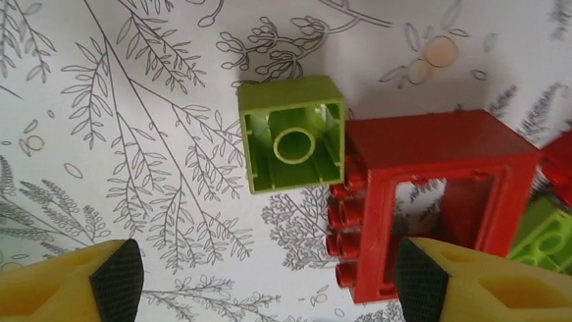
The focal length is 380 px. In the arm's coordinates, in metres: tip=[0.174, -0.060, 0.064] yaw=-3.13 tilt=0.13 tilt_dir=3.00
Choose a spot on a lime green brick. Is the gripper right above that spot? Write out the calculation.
Lime green brick: pixel (292, 133)
Spot straight below the gripper: (253, 171)
Gap right in the picture ≈ 0.014 m
Gap up in the picture ≈ 0.010 m
Picture right, in the arm's axes = (cos(yaw), sin(yaw)) = (cos(-3.13), sin(-3.13)) = (-1.000, -0.012)
Picture up, in the arm's axes = (-sin(yaw), cos(yaw)) = (0.012, -1.000)
Move = gap right × picture right + gap up × picture up = 0.014 × (-1.000, -0.012) + 0.010 × (0.012, -1.000) = (-0.014, -0.010) m
Goal = tip + move = (0.174, -0.060) + (-0.014, -0.010) = (0.160, -0.070) m
Length of the move = √((-0.014)² + (-0.010)²) = 0.017 m
Lined up (within 0.02 m)? 0.017 < 0.02, so yes
